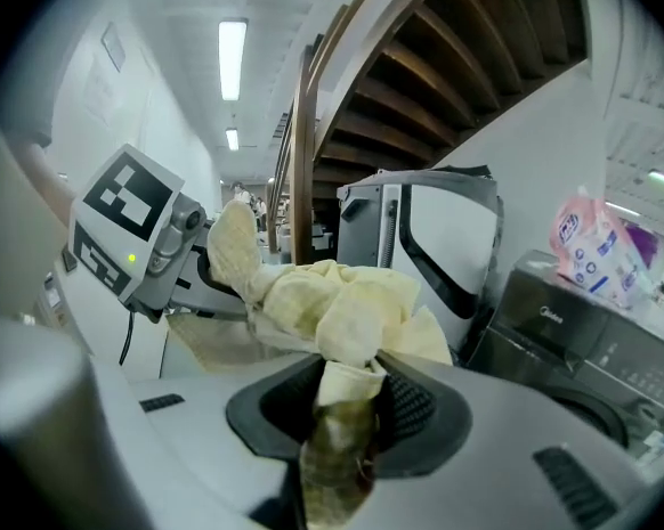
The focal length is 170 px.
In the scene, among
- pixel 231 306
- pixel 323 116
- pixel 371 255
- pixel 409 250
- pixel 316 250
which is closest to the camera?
pixel 231 306

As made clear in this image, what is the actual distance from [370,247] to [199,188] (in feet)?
11.970

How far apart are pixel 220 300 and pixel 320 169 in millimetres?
1563

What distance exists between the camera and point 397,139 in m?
1.189

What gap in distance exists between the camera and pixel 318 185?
1664mm

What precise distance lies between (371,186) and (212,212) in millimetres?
4259

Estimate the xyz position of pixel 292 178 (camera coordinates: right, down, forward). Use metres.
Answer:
(-0.314, -0.669, 1.253)

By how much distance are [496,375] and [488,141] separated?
1.797 meters

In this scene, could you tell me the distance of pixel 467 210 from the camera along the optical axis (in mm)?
405

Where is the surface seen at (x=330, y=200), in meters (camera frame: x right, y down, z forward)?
(-0.027, -0.719, 1.843)

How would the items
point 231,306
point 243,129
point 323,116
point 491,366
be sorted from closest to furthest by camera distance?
point 231,306 < point 491,366 < point 323,116 < point 243,129

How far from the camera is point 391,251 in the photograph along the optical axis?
59.3cm

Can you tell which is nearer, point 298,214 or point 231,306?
point 231,306

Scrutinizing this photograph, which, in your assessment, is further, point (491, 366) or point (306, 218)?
point (306, 218)

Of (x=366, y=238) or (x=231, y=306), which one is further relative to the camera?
(x=366, y=238)

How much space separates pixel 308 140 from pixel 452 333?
151.1cm

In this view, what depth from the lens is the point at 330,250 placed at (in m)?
1.893

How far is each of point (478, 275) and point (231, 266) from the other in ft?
2.121

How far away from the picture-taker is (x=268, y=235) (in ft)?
10.694

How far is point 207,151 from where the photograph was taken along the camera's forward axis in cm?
299.7

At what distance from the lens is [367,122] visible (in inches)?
40.77

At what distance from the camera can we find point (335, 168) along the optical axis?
1.487m

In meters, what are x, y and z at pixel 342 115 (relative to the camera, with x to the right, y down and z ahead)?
(0.048, -1.003, 0.944)
